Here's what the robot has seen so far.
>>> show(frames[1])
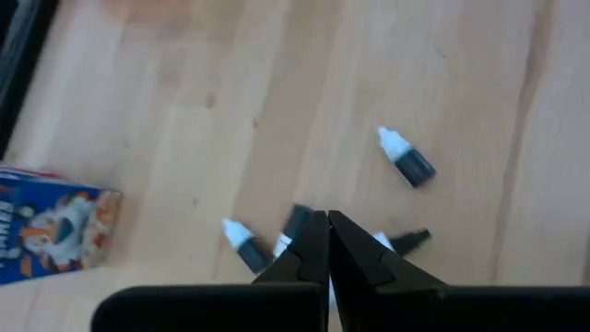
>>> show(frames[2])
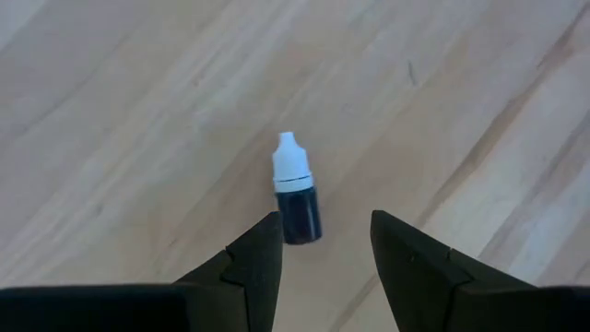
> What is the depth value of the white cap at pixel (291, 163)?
Approximately 0.128 meters
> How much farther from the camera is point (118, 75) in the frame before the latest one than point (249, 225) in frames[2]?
0.168 meters
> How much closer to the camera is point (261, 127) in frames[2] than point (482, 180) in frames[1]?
0.059 meters
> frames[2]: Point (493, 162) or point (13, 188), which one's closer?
Point (13, 188)
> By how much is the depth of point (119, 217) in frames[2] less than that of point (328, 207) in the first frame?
0.096 meters
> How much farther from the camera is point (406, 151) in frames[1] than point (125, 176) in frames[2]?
0.072 meters
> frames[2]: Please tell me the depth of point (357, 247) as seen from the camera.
Approximately 0.154 meters
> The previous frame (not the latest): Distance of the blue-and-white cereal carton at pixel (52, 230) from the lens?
Approximately 0.226 meters
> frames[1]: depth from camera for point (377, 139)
Approximately 0.220 meters
